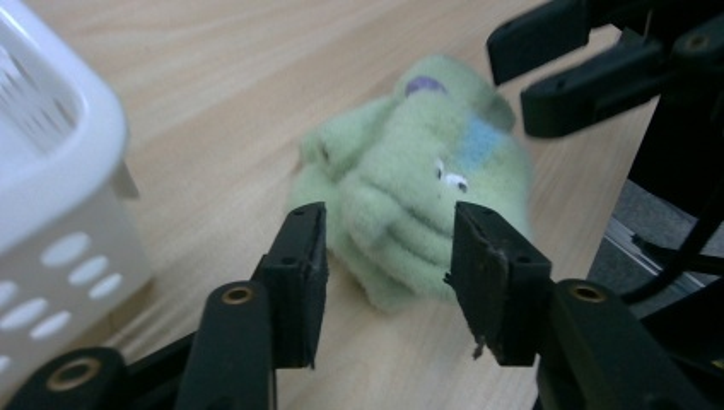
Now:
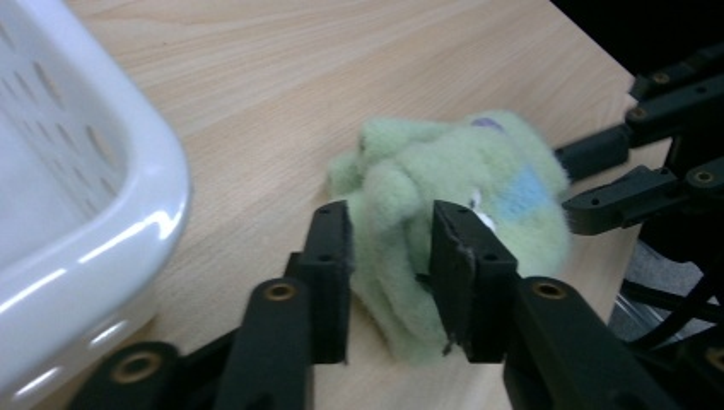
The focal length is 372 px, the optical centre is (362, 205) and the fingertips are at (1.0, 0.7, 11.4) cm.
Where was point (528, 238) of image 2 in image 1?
[496, 177]
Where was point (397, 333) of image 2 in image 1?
[373, 280]
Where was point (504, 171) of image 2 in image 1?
[454, 132]
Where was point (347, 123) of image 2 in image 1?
[320, 103]
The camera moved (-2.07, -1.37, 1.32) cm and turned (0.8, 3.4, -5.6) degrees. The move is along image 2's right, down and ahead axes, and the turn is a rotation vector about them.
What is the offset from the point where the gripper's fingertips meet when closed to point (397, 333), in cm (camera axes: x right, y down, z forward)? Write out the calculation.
In image 1: (373, 280)
Lens distortion: small
Without the rotation = (373, 280) rotated by (-0.8, -3.4, 5.6) degrees = (343, 285)
Shift in x = 343 - 397 = -54 px
Pixels from centre = 343 - 362 = -19 px
Depth = (focal length * move right - pixels from centre * move ahead) / shift = (372 * (-2.07) - (-19) * 1.32) / (-54) = (-770.04 - (-25.08)) / (-54) = -744.96 / (-54) = 13.8 cm
Right of the camera = (x - centre x) * depth / focal length = (397 - 362) * 13.8 / 372 = 1.3 cm
Down from the camera = (y - centre y) * depth / focal length = (333 - 205) * 13.8 / 372 = 4.7 cm
From the fingertips = (right, down, depth) - fingertips = (1.3, 4.7, 13.8) - (1.0, 0.7, 11.4) = (0.3, 4.0, 2.4) cm
Is that point where the fingertips would close? no
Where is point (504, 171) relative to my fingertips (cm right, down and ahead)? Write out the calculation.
In image 1: (454, 132)
Lens distortion: small
Without the rotation = (454, 132) rotated by (-0.8, -3.4, 5.6) degrees = (437, 146)
Shift in x = 437 - 504 = -67 px
Pixels from centre = 437 - 362 = 75 px
Depth = (focal length * move right - pixels from centre * move ahead) / shift = (372 * (-2.07) - 75 * 1.32) / (-67) = (-770.04 - 99) / (-67) = -869.04 / (-67) = 13.0 cm
Right of the camera = (x - centre x) * depth / focal length = (504 - 362) * 13.0 / 372 = 5.0 cm
Down from the camera = (y - centre y) * depth / focal length = (171 - 205) * 13.0 / 372 = -1.2 cm
From the fingertips = (right, down, depth) - fingertips = (5.0, -1.2, 13.0) - (1.0, 0.7, 11.4) = (4.0, -1.9, 1.6) cm
Is that point where the fingertips would close? no
